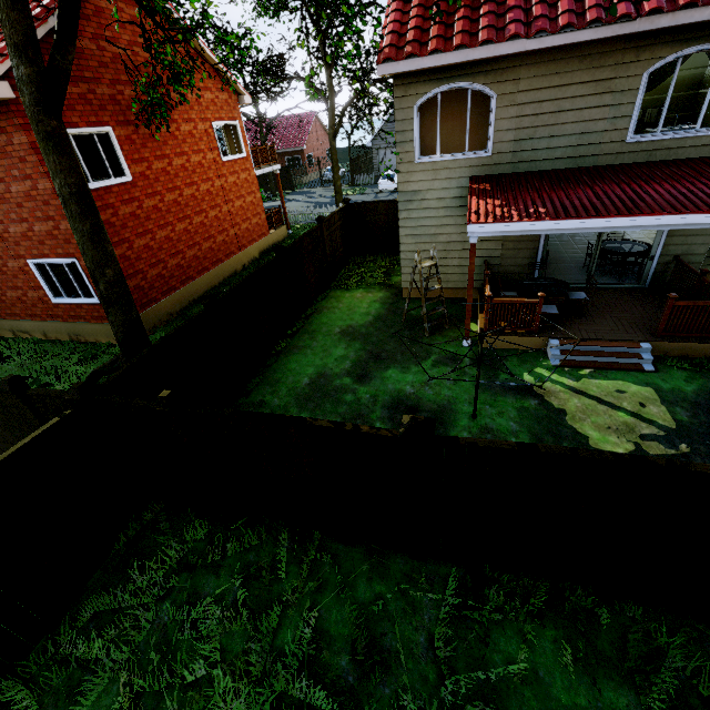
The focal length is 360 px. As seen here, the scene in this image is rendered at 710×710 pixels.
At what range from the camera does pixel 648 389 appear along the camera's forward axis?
23.6 ft

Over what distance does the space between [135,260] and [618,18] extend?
13540 millimetres

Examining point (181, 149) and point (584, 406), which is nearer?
point (584, 406)

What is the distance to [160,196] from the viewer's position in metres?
12.1

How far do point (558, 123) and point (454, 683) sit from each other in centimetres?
1104

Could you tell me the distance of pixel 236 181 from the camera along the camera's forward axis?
1603 cm

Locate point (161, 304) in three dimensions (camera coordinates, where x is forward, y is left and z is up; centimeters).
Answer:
(1239, 676, 176)

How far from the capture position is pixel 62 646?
4.55 m

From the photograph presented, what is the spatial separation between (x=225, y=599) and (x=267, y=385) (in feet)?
15.6

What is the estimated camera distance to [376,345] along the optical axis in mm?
9797

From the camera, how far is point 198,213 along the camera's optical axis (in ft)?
45.4

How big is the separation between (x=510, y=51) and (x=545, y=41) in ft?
2.21

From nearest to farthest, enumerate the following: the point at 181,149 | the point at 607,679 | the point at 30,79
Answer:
1. the point at 607,679
2. the point at 30,79
3. the point at 181,149

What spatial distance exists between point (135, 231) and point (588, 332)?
13300 mm

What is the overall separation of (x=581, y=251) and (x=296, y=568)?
13848 millimetres

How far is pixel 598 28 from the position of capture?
726 cm

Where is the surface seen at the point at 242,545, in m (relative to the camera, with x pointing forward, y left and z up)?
(5.34, 1.69, -2.86)

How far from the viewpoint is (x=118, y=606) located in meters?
4.86

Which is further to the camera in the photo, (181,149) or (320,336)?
(181,149)

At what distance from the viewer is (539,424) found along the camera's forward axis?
676 centimetres

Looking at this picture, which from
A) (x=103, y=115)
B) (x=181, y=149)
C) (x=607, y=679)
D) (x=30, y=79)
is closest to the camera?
(x=607, y=679)

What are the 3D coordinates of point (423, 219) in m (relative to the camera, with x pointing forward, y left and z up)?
(10.65, -2.05, 4.08)

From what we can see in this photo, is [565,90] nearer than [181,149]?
Yes
